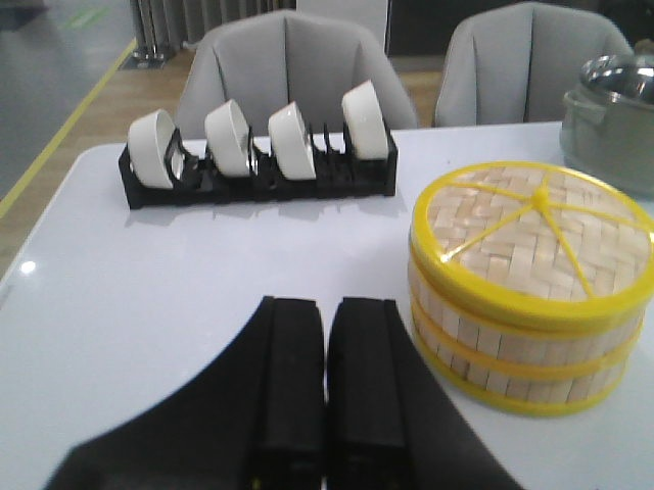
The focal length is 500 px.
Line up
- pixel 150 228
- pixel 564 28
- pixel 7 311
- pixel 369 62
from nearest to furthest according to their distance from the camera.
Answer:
pixel 7 311 → pixel 150 228 → pixel 369 62 → pixel 564 28

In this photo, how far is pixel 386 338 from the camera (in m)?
0.10

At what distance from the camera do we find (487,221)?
18.30 inches

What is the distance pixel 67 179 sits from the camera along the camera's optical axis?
816mm

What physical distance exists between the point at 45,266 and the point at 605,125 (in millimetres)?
794

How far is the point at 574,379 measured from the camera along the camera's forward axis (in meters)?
0.44

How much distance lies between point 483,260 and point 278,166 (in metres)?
0.41

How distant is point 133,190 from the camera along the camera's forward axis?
2.396 ft

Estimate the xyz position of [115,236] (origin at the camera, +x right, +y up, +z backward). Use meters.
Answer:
(-0.291, -0.019, -0.692)

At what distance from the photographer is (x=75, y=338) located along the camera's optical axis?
541mm

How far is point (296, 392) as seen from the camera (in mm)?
83

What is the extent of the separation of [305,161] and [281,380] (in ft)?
2.15

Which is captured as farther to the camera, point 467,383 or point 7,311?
point 7,311

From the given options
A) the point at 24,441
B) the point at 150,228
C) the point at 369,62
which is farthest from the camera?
the point at 369,62

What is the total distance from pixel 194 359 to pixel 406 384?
466mm

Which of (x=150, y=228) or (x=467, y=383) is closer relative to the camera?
(x=467, y=383)

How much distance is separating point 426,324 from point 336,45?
0.69 m

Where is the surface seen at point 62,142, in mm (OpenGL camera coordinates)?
(-1417, 427, -2701)

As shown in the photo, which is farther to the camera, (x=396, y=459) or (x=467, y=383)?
(x=467, y=383)

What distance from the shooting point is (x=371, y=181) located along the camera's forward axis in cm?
76.5

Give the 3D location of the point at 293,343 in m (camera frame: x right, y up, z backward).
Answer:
(-0.007, -0.023, -0.097)

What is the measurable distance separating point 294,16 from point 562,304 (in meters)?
0.83

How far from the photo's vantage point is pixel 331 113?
3.432 ft
